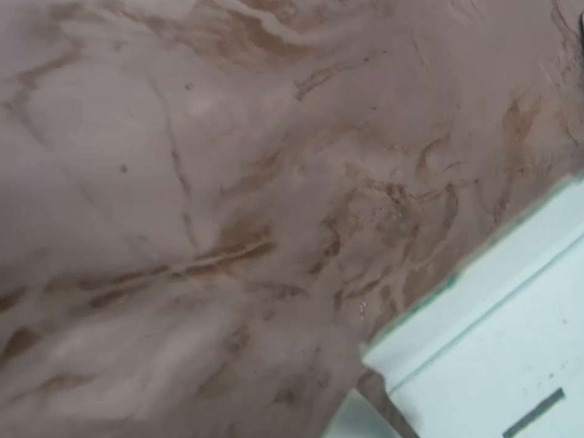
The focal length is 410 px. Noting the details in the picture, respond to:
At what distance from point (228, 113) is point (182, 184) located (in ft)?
0.083

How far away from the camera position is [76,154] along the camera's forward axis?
0.316 ft

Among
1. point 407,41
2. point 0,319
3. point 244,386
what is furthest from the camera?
point 407,41

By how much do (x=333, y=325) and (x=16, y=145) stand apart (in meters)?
0.095

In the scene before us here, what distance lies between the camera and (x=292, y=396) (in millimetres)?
118

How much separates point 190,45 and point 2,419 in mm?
93

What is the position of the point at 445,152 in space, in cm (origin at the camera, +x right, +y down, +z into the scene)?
(6.8, -2.7, 18.2)

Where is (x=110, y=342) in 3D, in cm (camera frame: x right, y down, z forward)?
(-4.1, 2.6, 9.4)

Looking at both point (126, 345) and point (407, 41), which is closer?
point (126, 345)

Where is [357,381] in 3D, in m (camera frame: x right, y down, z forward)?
(0.022, 0.050, 0.133)

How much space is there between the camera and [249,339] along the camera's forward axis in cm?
11.4

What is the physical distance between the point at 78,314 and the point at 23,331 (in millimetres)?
10

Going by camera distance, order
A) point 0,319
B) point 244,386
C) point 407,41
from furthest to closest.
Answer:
point 407,41, point 244,386, point 0,319

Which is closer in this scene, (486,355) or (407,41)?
(486,355)

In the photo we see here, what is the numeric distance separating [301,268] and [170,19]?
0.246 feet

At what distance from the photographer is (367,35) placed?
0.531ft

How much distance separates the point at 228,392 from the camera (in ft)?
0.353

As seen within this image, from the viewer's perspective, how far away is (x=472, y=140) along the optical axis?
19.6 cm

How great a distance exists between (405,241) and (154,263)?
9.5cm

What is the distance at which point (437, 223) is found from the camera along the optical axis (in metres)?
0.171

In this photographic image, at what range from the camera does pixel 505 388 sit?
0.327 feet

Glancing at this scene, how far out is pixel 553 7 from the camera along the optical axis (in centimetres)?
27.8

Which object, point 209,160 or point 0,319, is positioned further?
point 209,160
